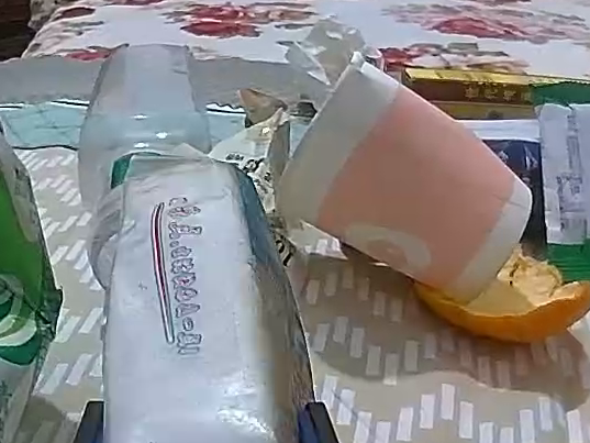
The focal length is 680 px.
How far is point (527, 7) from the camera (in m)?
1.06
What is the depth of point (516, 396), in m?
0.21
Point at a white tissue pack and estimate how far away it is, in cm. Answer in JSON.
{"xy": [207, 351], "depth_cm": 11.5}
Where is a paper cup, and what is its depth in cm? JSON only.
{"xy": [383, 173], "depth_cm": 22.1}
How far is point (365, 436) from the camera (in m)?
0.21
